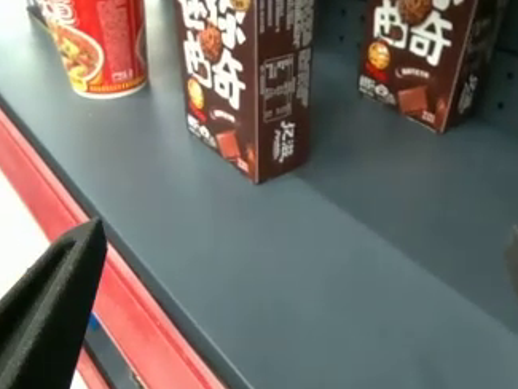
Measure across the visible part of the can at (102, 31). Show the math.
Actual size ≈ 6.6 cm
Opposite edges: (52, 34), (144, 30)
Size in pixels = sqrt((144 - 52)^2 + (34 - 30)^2) = 92 px
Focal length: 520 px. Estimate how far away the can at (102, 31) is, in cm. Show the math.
Distance from the camera = focal length * actual size / size in pixels = 520 * 6.6 / 92 = 37.3 cm
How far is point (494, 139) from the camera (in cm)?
36.0
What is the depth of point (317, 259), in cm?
27.5
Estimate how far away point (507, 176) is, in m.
0.329
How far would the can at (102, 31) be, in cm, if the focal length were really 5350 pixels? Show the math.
Distance from the camera = focal length * actual size / size in pixels = 5350 * 6.6 / 92 = 383.8 cm
